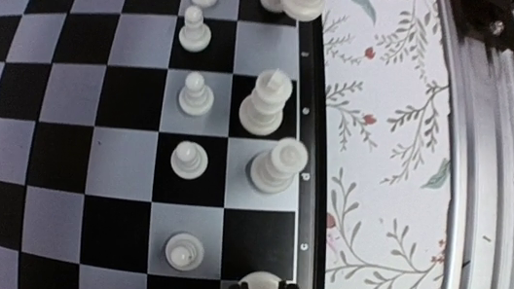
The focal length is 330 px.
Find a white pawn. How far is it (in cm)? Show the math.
Location: (196, 35)
Opposite edges: (180, 29), (209, 29)
Size in pixels = 209 − 180 = 29 px
True size ≈ 1.4 cm
Depth = focal length × true size / size in pixels = 330 × 1.4 / 29 = 15.9 cm
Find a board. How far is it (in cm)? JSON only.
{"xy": [72, 64], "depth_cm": 14.8}
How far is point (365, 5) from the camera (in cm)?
20.6
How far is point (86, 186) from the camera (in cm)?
13.3
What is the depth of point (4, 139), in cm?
13.2
